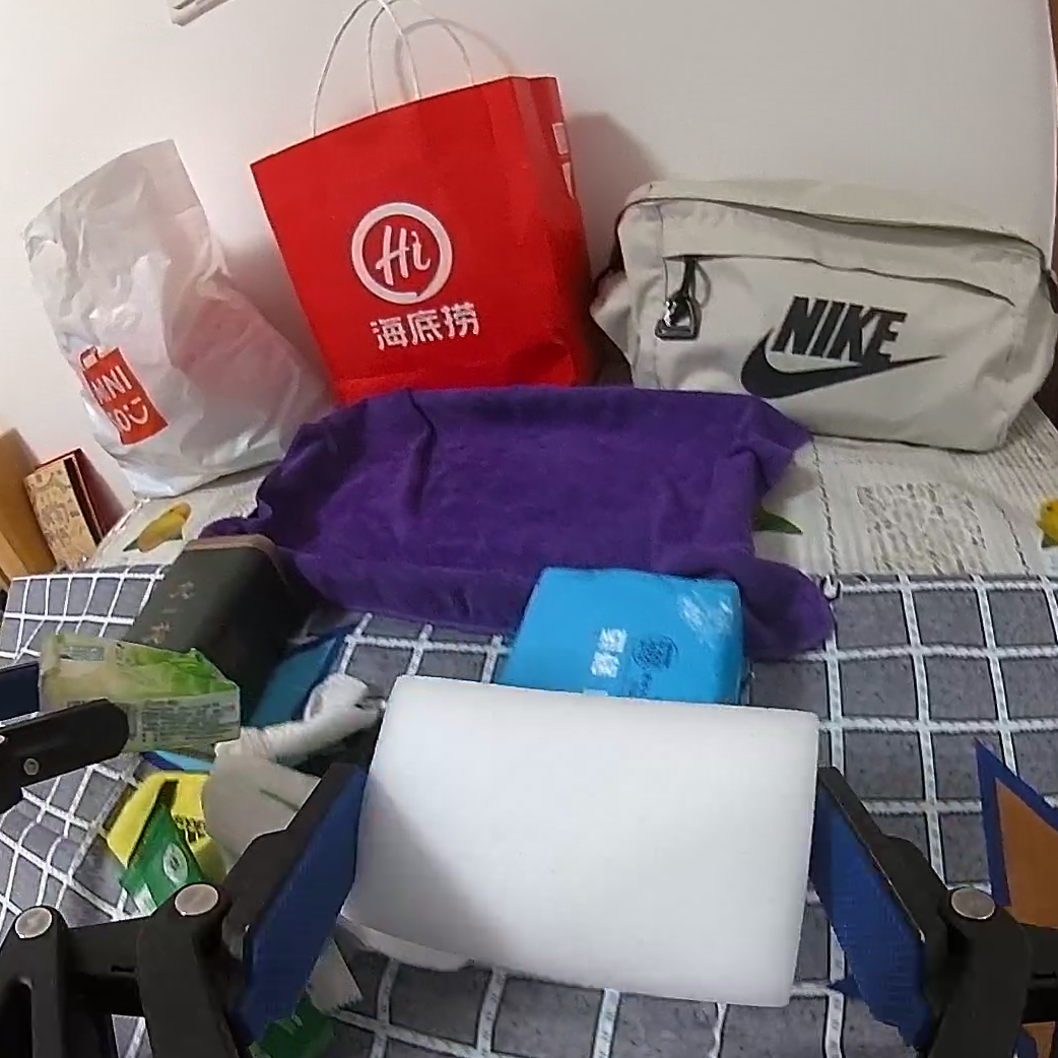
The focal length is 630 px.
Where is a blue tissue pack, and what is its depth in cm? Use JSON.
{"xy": [633, 642], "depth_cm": 23.6}
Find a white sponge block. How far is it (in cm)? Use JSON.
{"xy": [587, 831], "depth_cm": 9.6}
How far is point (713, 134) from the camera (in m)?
0.417
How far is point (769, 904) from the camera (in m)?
0.087
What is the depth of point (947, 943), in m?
0.061
